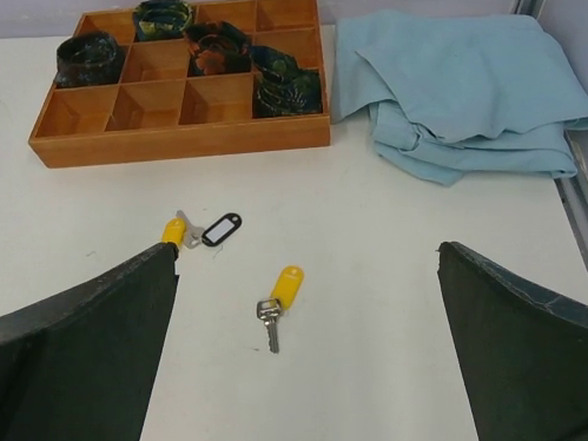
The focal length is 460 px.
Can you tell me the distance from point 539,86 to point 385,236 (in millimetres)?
257

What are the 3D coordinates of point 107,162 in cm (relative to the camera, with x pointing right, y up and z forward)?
(-22.2, 7.0, 55.6)

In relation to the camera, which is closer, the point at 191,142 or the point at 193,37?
the point at 191,142

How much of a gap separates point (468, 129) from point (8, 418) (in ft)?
1.587

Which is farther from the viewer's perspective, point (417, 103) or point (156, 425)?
point (417, 103)

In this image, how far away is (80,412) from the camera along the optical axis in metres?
0.090

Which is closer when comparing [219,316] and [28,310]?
[28,310]

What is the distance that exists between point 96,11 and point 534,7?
643mm

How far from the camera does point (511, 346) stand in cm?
9.5

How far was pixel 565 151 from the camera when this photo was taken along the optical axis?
0.471 meters

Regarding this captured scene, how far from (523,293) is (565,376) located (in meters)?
0.025

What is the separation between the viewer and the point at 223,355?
420 millimetres

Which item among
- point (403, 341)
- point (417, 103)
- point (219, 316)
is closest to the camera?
point (403, 341)

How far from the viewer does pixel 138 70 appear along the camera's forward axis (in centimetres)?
60.9

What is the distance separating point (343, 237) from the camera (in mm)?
476

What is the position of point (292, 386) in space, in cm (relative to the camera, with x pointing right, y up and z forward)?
(-0.1, -14.1, 40.0)

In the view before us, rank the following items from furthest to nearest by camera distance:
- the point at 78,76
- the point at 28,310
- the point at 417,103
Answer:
the point at 78,76, the point at 417,103, the point at 28,310

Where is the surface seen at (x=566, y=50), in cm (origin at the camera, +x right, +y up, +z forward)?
(35.7, 22.3, 57.3)

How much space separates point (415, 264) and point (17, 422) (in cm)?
41.3

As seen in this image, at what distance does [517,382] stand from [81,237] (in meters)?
0.494

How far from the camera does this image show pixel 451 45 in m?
0.561

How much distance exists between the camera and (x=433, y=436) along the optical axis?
1.210 ft

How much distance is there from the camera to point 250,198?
1.682 ft
